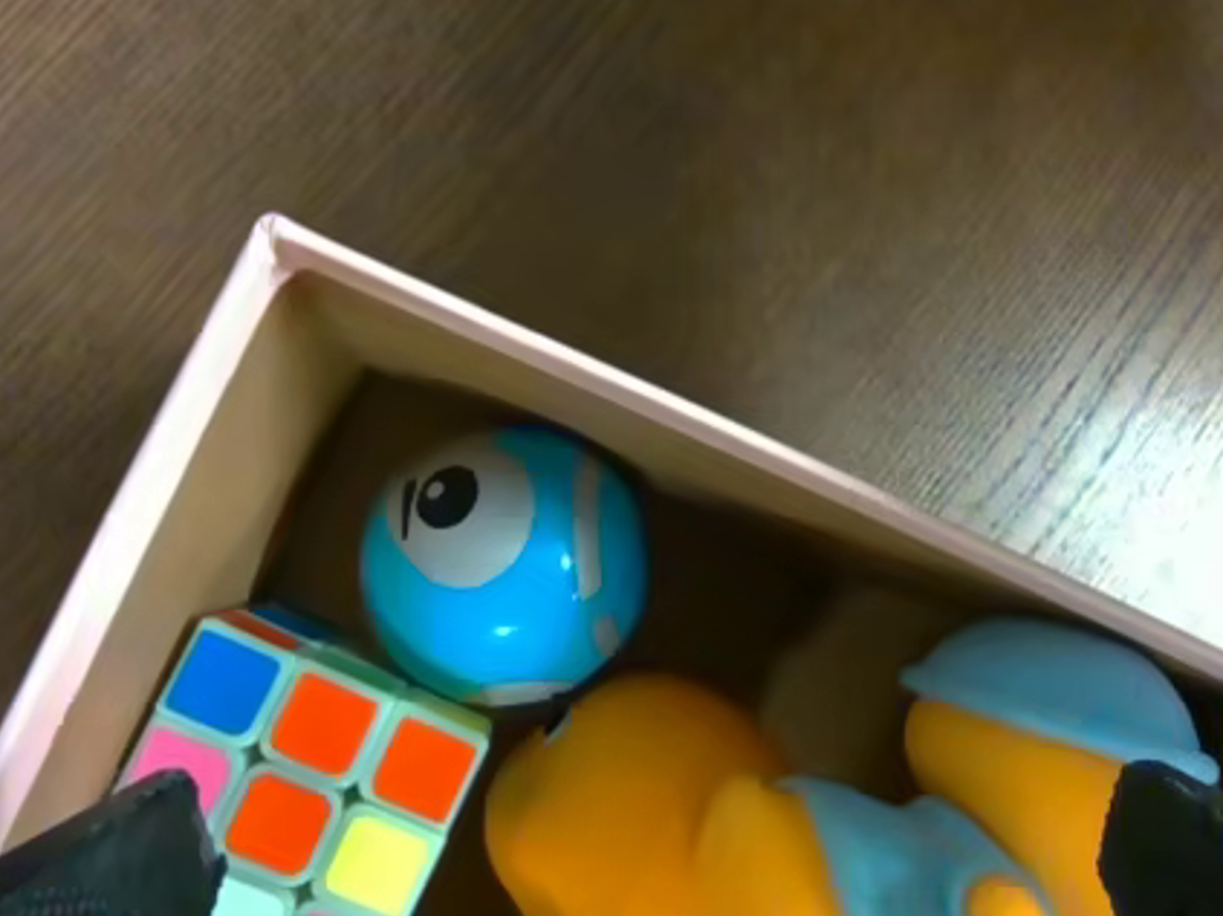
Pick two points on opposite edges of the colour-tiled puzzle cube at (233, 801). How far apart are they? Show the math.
Physical size ≈ 5.6 cm
Edge pixels: (133, 751), (418, 893)
Size in pixels = sqrt((418 - 133)^2 + (893 - 751)^2) = 318 px
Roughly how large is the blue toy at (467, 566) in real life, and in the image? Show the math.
Physical size ≈ 5.5 cm
Edge pixels: (362, 566), (643, 566)
Size in pixels = 643 - 362 = 281 px
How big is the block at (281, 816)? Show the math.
Physical size ≈ 1.7 cm
Edge pixels: (255, 873), (298, 781)
Size in pixels = sqrt((298 - 255)^2 + (873 - 781)^2) = 102 px
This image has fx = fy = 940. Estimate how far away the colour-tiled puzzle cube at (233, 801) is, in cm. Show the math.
Depth = focal length * physical size / size in pixels = 940 * 5.6 / 318 = 16.6 cm
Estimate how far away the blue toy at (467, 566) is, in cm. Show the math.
Depth = focal length * physical size / size in pixels = 940 * 5.5 / 281 = 18.4 cm
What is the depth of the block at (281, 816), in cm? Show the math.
Depth = focal length * physical size / size in pixels = 940 * 1.7 / 102 = 15.7 cm
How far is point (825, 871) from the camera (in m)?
0.14
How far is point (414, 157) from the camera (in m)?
0.24
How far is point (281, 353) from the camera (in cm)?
15.4
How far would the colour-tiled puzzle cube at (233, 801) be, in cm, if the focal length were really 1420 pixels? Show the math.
Depth = focal length * physical size / size in pixels = 1420 * 5.6 / 318 = 25.0 cm
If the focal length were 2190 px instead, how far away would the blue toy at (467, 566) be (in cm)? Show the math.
Depth = focal length * physical size / size in pixels = 2190 * 5.5 / 281 = 42.9 cm
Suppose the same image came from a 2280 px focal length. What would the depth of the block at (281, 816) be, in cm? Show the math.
Depth = focal length * physical size / size in pixels = 2280 * 1.7 / 102 = 38.0 cm
